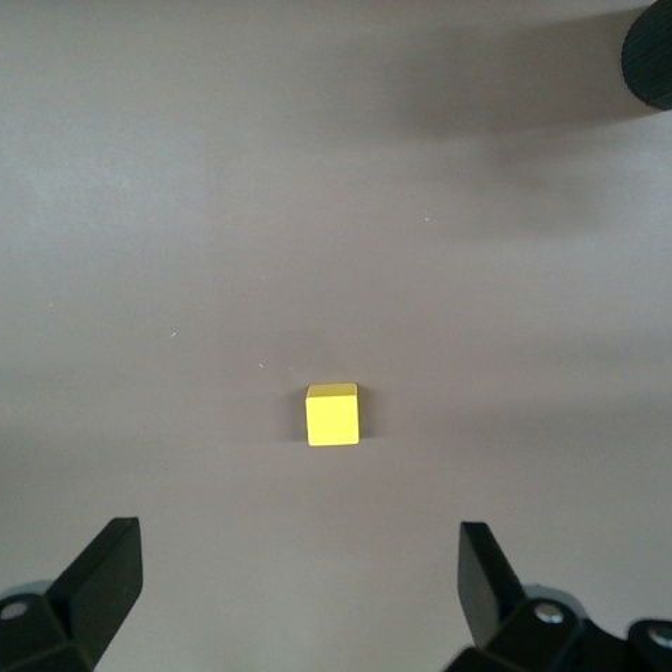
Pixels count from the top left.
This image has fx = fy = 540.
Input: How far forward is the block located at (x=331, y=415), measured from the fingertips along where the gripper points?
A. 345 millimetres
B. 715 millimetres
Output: A
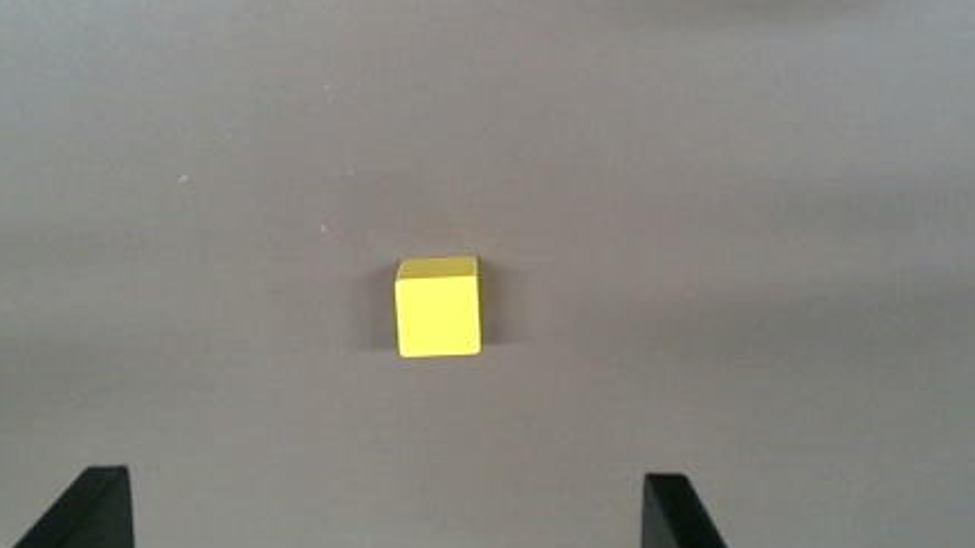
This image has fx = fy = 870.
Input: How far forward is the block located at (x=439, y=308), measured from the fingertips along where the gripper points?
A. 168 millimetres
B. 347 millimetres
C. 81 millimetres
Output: B
